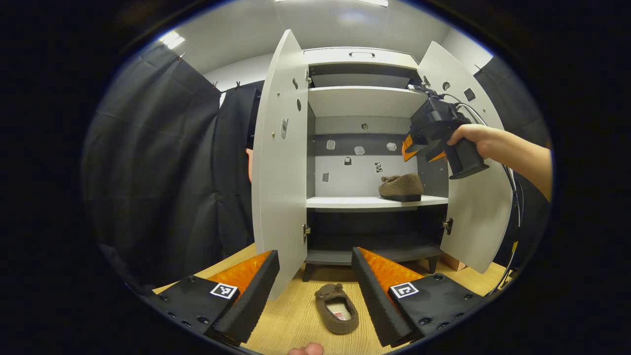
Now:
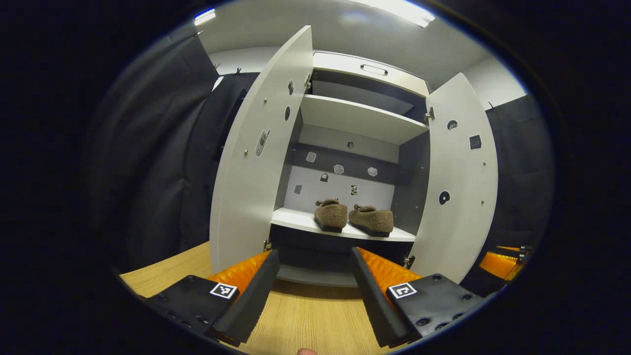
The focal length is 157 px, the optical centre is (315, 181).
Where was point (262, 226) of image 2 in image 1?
[299, 211]
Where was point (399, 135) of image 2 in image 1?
[406, 107]
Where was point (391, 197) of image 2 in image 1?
[416, 167]
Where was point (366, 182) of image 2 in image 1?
[388, 158]
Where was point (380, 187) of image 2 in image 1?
[403, 160]
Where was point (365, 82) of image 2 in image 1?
[358, 67]
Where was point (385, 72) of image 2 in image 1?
[372, 54]
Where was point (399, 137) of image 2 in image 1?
[406, 109]
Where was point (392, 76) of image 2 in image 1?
[380, 57]
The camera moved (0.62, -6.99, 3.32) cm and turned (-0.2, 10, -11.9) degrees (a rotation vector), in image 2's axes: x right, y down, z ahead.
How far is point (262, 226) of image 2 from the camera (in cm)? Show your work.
Match in image 1: (299, 211)
Lens distortion: too large to triangulate
Estimated depth ≈ 37.6 cm
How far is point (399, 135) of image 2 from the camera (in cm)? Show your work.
Match in image 1: (406, 107)
Lens distortion: too large to triangulate
Estimated depth ≈ 60.5 cm
